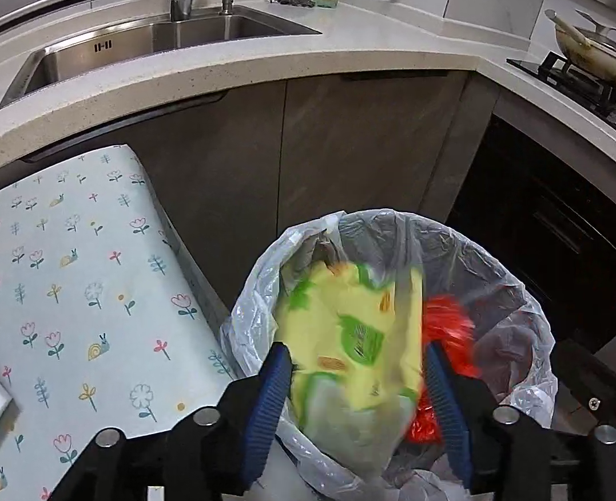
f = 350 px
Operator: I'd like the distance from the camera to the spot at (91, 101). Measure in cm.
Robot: 33.9 cm
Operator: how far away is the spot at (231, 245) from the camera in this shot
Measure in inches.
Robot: 27.0 in
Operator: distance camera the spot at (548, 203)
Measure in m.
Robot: 0.690 m
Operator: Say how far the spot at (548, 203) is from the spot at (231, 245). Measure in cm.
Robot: 72.3 cm
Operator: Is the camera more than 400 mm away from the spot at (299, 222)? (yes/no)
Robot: Yes
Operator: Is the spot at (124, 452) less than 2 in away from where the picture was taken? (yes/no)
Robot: No
